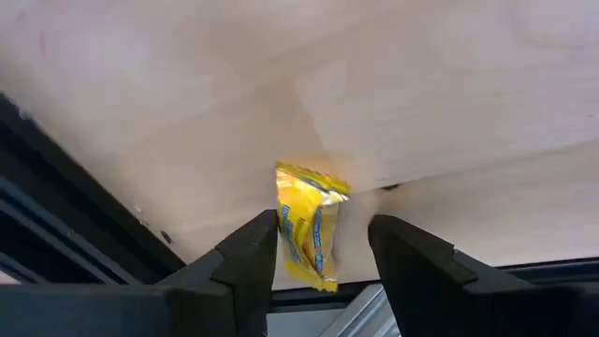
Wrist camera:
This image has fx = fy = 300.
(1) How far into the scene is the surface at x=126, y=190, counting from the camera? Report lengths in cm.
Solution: about 12.8 cm
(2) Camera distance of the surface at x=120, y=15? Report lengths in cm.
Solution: about 8.2 cm
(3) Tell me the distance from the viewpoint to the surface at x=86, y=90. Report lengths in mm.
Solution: about 100 mm
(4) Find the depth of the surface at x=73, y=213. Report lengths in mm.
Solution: about 125 mm
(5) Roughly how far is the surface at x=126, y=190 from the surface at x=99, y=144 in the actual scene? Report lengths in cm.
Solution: about 2.3 cm
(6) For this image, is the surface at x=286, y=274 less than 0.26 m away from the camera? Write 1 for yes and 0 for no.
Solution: 1
